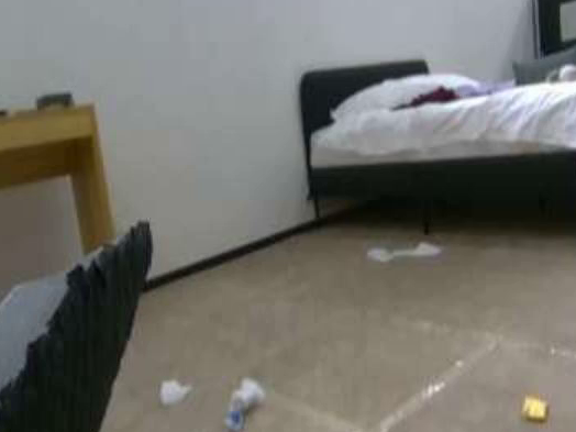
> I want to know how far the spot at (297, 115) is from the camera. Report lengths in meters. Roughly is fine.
The spot at (297, 115) sits about 3.70 m away.
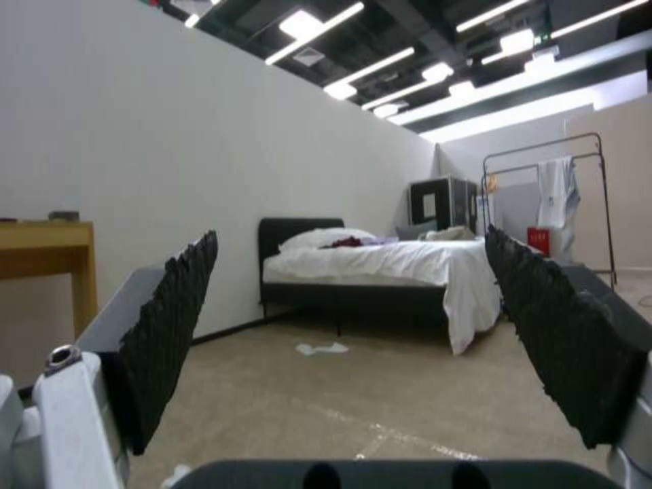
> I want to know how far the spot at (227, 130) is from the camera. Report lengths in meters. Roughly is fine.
The spot at (227, 130) sits about 3.16 m away.
